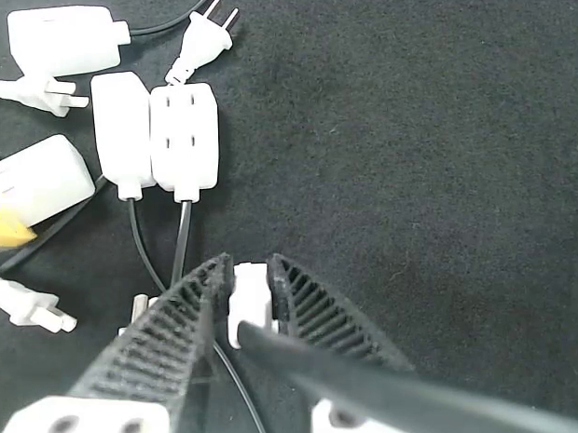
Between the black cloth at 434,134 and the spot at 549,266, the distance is 80 mm.
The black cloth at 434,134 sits 212 mm from the camera.
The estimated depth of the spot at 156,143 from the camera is 195 mm.
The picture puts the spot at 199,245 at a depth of 202 mm.
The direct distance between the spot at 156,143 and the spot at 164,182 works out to 19 mm.
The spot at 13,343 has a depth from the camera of 194 mm.
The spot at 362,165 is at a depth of 210 mm.
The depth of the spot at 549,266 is 194 mm.
